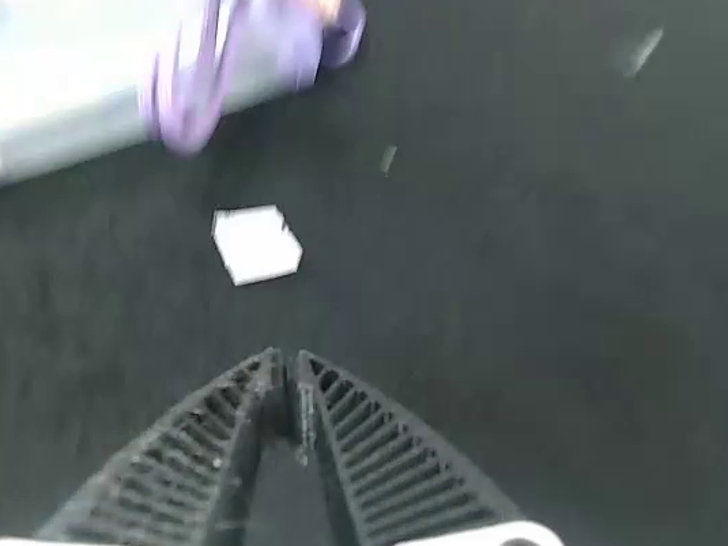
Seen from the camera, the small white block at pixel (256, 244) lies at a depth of 8.4 inches.
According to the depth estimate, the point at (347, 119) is 9.6 inches from the camera.
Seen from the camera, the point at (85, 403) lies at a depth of 7.2 inches.
